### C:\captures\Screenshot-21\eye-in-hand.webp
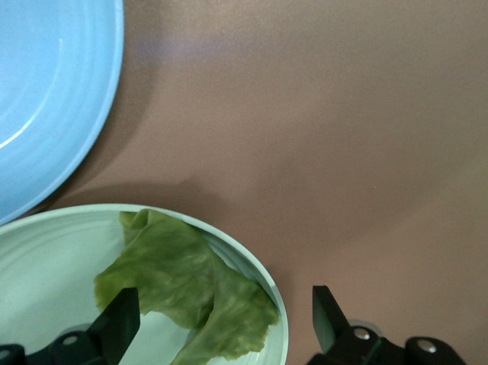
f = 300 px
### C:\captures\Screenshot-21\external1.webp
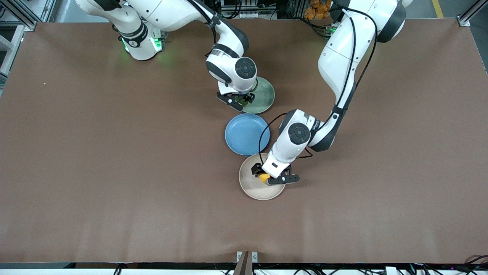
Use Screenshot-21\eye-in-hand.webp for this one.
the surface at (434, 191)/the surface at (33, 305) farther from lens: The surface at (434, 191)
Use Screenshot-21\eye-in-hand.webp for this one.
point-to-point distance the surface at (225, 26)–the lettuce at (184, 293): 137 mm
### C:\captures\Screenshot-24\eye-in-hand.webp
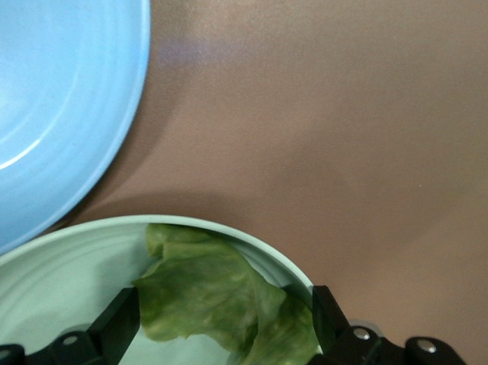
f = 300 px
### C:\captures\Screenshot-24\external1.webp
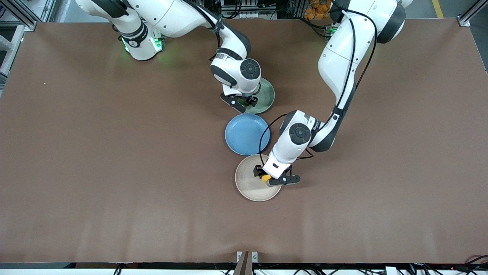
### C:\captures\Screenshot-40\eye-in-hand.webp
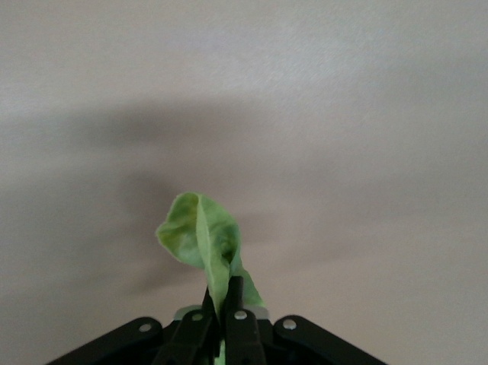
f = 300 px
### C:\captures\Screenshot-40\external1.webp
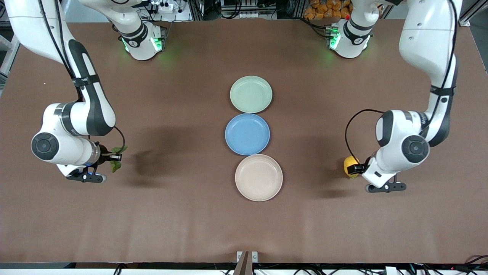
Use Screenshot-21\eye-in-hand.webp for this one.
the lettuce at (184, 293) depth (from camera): 149 mm
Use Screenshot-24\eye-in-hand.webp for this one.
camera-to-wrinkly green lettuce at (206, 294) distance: 136 mm
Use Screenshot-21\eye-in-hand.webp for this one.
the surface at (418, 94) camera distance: 186 mm
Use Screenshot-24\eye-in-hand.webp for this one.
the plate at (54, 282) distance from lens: 137 mm
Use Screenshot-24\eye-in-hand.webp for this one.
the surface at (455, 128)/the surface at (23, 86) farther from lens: The surface at (455, 128)
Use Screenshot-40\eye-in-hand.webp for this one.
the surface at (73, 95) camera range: 212 mm
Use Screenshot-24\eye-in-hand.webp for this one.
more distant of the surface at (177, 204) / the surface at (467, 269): The surface at (467, 269)
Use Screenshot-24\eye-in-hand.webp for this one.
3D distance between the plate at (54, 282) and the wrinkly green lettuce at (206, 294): 72 mm
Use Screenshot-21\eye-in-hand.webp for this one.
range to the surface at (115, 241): 159 mm
